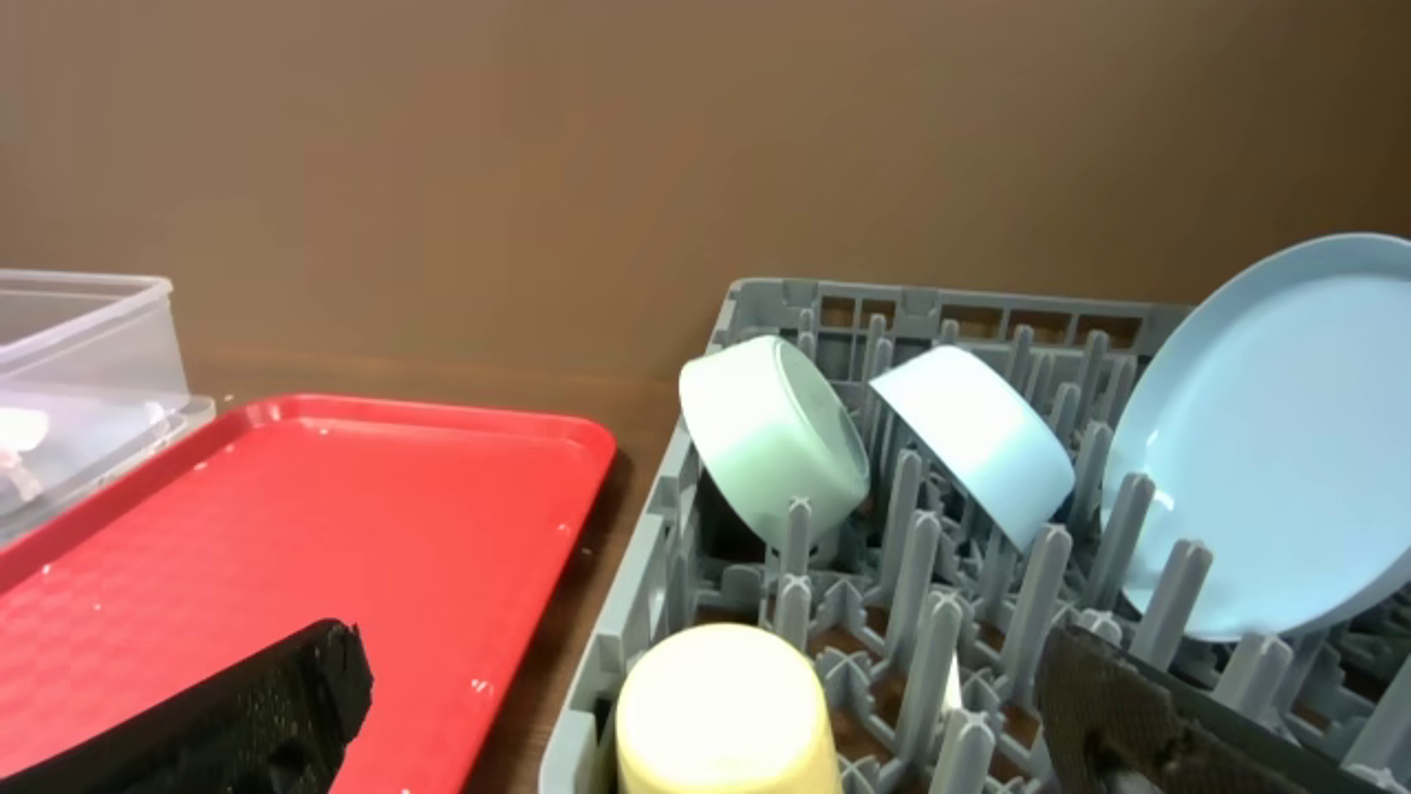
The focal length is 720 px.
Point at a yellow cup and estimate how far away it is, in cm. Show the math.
Position in the image: (722, 706)
Edge pixels: (618, 709), (825, 709)
Size in pixels = 825 - 618 = 207 px
True size ≈ 5.5 cm
Distance = focal length × true size / size in pixels = 720 × 5.5 / 207 = 19.1 cm
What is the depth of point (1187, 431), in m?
0.349
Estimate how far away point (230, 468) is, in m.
0.485
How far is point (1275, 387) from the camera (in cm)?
31.8
